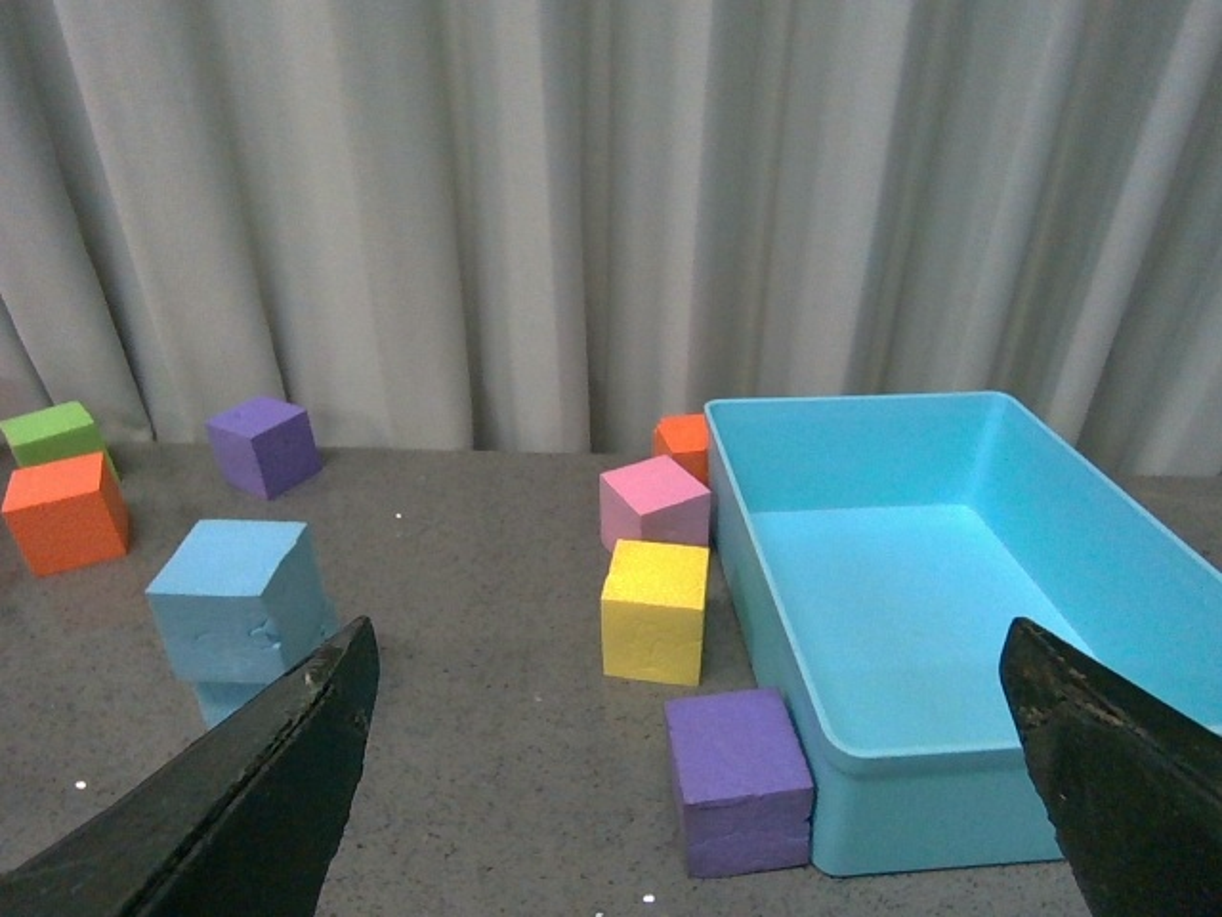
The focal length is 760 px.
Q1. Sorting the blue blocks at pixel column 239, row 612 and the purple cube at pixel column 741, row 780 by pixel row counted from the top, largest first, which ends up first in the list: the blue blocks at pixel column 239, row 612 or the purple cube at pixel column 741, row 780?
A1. the purple cube

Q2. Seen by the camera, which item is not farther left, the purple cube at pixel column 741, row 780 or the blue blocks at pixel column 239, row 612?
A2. the purple cube

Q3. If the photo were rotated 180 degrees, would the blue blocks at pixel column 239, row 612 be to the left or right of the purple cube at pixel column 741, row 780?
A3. right

